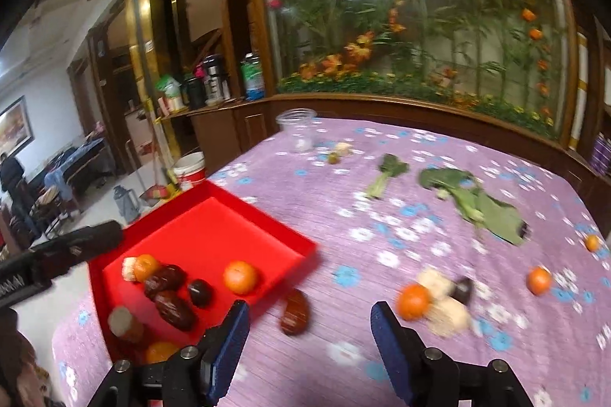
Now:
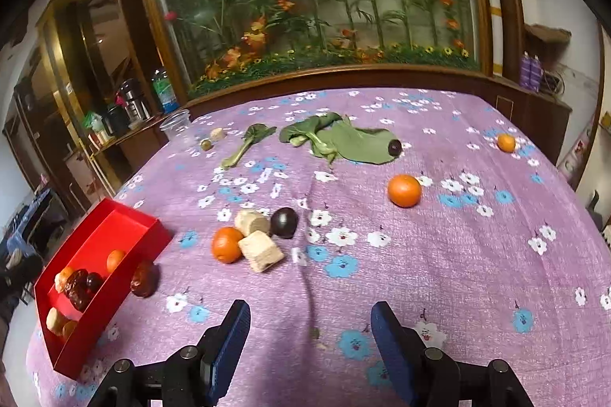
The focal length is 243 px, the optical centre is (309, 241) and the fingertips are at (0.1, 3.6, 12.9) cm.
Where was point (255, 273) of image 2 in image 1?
[432, 335]
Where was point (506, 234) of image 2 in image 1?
[586, 330]
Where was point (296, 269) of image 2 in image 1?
[471, 339]
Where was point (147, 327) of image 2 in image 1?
[300, 377]
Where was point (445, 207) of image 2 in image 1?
[557, 300]
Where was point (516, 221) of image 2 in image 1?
[592, 319]
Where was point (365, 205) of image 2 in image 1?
[512, 286]
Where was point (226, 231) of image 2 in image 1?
[421, 291]
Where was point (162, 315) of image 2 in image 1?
[323, 364]
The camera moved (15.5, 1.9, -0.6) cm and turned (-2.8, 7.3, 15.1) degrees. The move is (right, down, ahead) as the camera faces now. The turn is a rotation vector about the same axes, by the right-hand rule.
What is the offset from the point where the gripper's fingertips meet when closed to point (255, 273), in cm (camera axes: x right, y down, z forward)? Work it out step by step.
In image 1: (432, 335)
Lens distortion: too large to triangulate
Estimated depth ≈ 21.0 cm
Right of the camera ≈ -4.8 cm
Down from the camera ≈ 2.9 cm
From the fingertips = (right, down, depth) − fingertips = (-4.8, 2.9, 21.0) − (0.1, 3.6, 12.9) = (-4.9, -0.7, 8.1) cm
If I closed now, would that point be between the fingertips? no
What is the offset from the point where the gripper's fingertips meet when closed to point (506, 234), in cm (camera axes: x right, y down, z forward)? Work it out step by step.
In image 1: (586, 330)
Lens distortion: too large to triangulate
Estimated depth ≈ 18.2 cm
Right of the camera ≈ 19.5 cm
Down from the camera ≈ -0.7 cm
From the fingertips = (right, down, depth) − fingertips = (19.5, -0.7, 18.2) − (0.1, 3.6, 12.9) = (19.4, -4.3, 5.3) cm
If I closed now, would that point be between the fingertips? no
